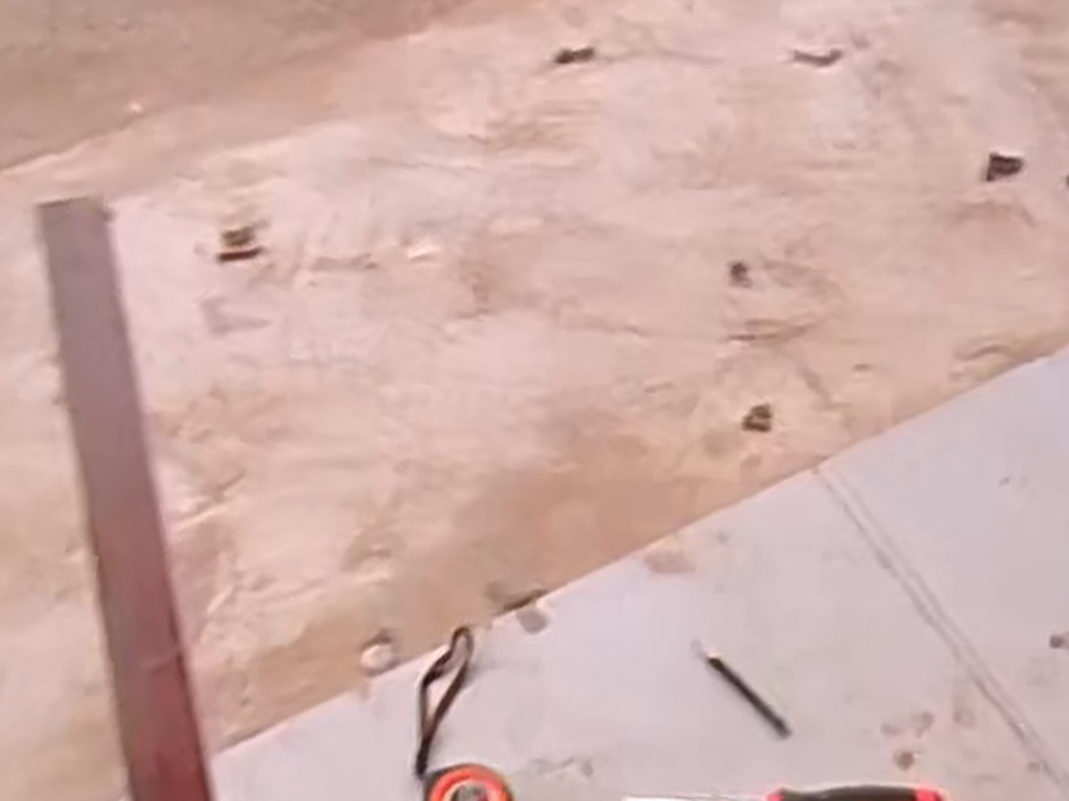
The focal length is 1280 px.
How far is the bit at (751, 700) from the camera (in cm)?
92.0
